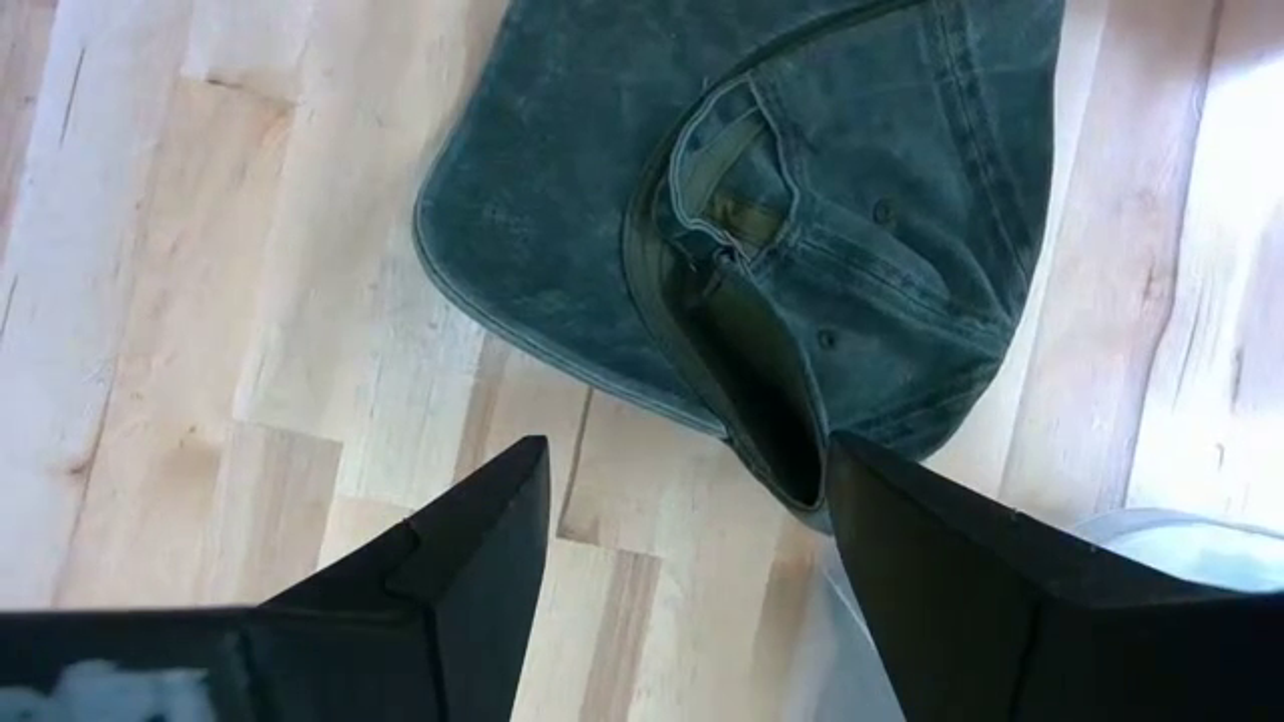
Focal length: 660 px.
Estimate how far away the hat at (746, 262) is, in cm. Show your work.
True size ≈ 22.7 cm
Edges: (424, 262), (1034, 262)
Size in pixels = 1034 - 424 = 610 px
Distance from the camera = focal length * true size / size in pixels = 660 * 22.7 / 610 = 24.6 cm
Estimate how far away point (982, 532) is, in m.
0.07
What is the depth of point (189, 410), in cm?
24.7
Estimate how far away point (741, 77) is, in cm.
23.2
